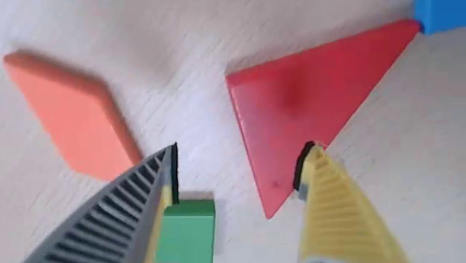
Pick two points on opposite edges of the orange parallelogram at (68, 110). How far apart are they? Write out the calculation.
Actual span ≈ 2.9 cm
Edges: (44, 127), (107, 85)
Span in pixels = √((107 - 44)² + (127 - 85)²) = 76 px
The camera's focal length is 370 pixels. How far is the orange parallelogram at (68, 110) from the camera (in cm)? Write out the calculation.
Distance from the camera = focal length × actual span / span in pixels = 370 × 2.9 / 76 = 14.1 cm
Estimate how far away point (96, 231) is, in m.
0.087
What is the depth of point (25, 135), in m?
0.145
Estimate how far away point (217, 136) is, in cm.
14.8
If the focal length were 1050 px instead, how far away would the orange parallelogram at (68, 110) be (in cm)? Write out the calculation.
Distance from the camera = focal length × actual span / span in pixels = 1050 × 2.9 / 76 = 40.1 cm
